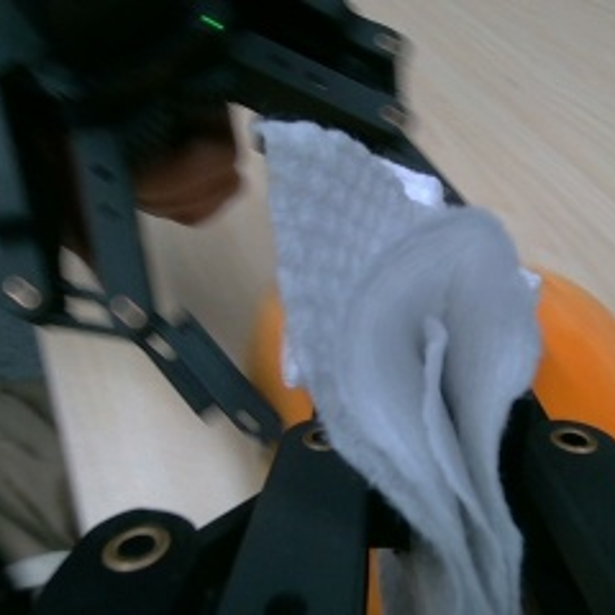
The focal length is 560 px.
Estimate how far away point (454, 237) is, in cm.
8.1
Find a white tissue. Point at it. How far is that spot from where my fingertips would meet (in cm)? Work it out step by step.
Where the fingertips would meet: pixel (404, 339), depth ≈ 11.2 cm
White tissue: pixel (408, 295), depth ≈ 8.0 cm
Ahead = object depth - fingertip depth = 8.0 - 11.2 = -3.2 cm
Right of the fingertips ≈ -0.2 cm
Down from the fingertips ≈ -0.8 cm
Distance = √(ahead² + right² + down²) = √((-3.2)² + (-0.2)² + (-0.8)²) = 3.3 cm
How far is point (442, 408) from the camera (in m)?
0.076
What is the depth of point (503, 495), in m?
0.077
